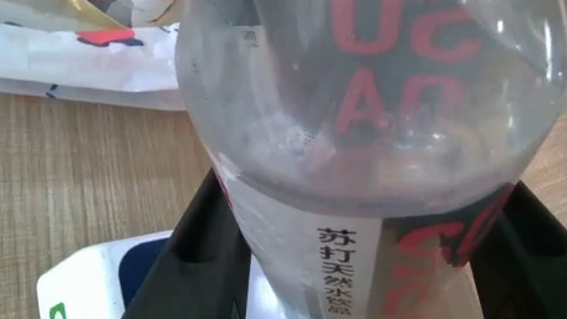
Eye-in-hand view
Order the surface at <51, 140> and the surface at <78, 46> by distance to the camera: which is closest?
surface at <78, 46>
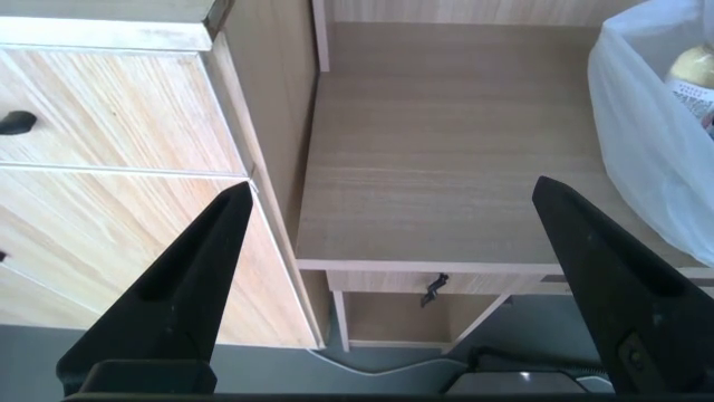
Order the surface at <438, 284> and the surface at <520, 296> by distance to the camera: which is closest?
surface at <438, 284>
